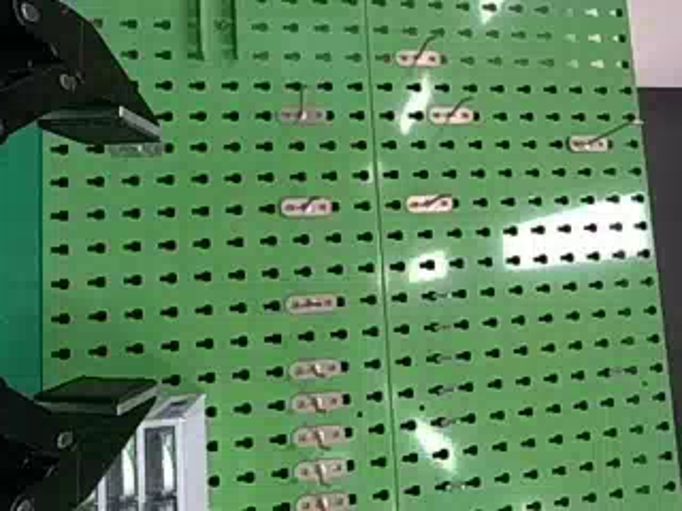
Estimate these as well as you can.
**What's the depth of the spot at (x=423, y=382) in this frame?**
The spot at (x=423, y=382) lies at roughly 71.1 cm from the camera.

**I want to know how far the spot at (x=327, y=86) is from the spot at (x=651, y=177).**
The direct distance between the spot at (x=327, y=86) and the spot at (x=651, y=177) works out to 62.9 cm.

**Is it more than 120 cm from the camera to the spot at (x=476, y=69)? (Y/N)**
N

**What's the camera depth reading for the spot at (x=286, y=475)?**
Along the camera's viewing axis, the spot at (x=286, y=475) is 69.4 cm out.

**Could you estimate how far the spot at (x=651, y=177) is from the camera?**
From where the picture was taken, the spot at (x=651, y=177) is about 84.4 cm away.

